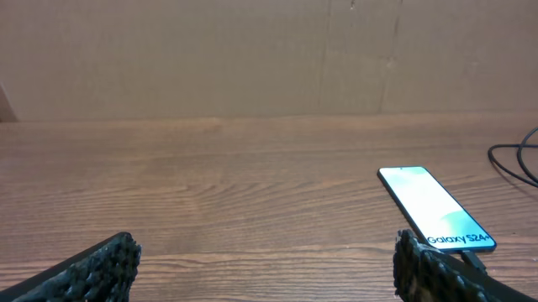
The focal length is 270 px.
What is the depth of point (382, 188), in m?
0.395
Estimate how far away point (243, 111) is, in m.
0.622
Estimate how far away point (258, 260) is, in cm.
28.8
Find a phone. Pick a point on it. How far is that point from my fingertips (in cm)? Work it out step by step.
Where the fingertips would meet: at (266, 248), depth ≈ 9.5 cm
Phone: at (447, 227), depth ≈ 31.6 cm
Ahead = object depth − fingertip depth = 31.6 − 9.5 = 22.1 cm
Right of the fingertips ≈ 20.9 cm
Down from the fingertips ≈ 5.6 cm
Straight-line distance = √(ahead² + right² + down²) = √(22.1² + 20.9² + 5.6²) = 30.9 cm
